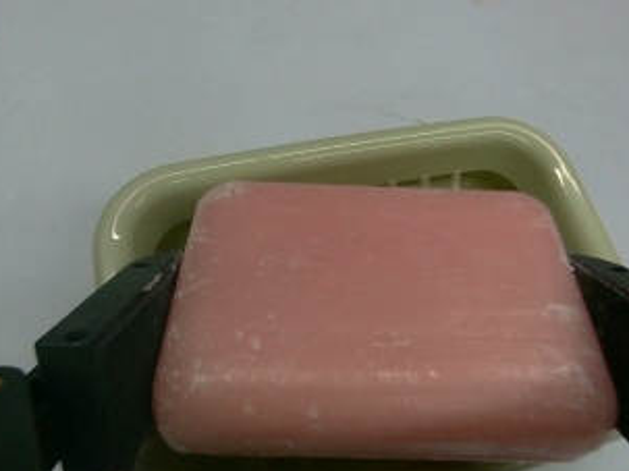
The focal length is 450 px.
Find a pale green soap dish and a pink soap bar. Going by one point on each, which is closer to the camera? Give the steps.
Pale green soap dish: at (488, 152), depth ≈ 12.5 cm
Pink soap bar: at (378, 337), depth ≈ 7.0 cm
Compare the depths: 7.0 < 12.5
Closer to the camera: pink soap bar
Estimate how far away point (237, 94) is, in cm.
15.9
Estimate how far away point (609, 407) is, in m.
0.069
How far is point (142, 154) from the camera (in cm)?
14.6
